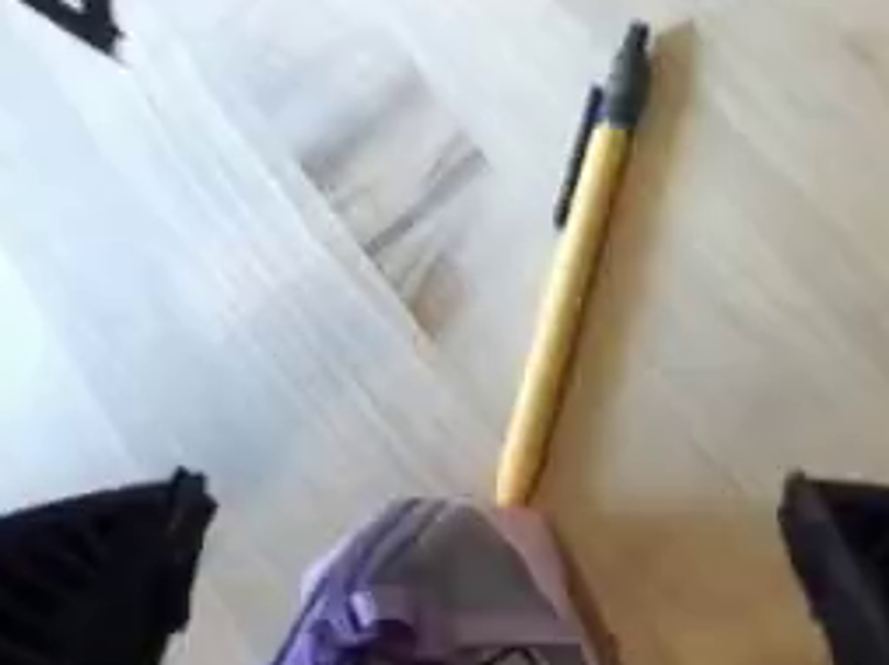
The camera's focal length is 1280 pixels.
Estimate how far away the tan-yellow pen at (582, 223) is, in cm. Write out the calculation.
Physical size ≈ 14.4 cm
Edge pixels: (504, 505), (639, 23)
Size in pixels = √((639 − 504)² + (505 − 23)²) = 501 px
Distance = focal length × physical size / size in pixels = 1280 × 14.4 / 501 = 36.8 cm
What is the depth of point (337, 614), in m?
0.273
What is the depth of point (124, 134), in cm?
40.8
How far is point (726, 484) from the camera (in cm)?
34.0
